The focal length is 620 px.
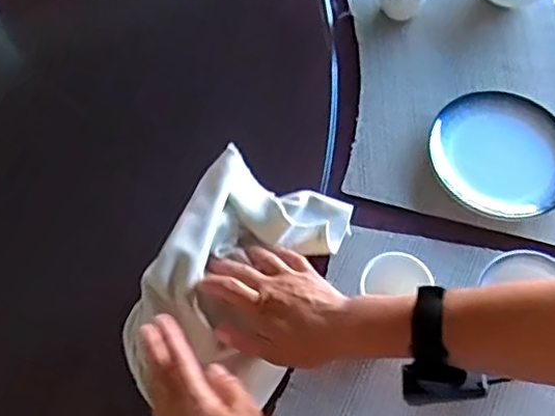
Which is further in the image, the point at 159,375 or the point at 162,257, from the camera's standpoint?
the point at 162,257

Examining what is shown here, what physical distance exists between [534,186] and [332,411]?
35.2 centimetres

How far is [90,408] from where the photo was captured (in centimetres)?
86.5

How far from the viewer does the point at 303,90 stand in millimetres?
872

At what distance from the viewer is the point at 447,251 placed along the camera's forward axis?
68.2cm

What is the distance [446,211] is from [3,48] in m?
0.642

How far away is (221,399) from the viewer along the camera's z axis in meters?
0.502

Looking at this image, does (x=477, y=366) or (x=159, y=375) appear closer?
(x=477, y=366)

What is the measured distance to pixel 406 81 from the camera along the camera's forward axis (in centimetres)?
79.8

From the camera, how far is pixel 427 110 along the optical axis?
2.571 feet

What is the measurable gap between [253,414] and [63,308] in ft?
1.545

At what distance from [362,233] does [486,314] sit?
0.883 feet

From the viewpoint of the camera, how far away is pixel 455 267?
26.69 inches

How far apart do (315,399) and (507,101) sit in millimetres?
438

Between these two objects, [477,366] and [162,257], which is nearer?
[477,366]

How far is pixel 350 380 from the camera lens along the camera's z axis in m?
0.617

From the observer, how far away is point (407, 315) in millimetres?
485

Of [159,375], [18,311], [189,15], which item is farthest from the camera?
[189,15]

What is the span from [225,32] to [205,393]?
0.581 meters

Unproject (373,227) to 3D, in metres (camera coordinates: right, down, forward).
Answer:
(0.111, 0.023, 0.694)

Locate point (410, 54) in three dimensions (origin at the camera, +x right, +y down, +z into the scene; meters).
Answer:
(0.177, -0.201, 0.819)

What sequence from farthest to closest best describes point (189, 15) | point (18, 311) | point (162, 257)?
1. point (189, 15)
2. point (18, 311)
3. point (162, 257)

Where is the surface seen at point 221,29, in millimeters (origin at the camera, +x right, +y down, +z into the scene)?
(-78, -254, 921)
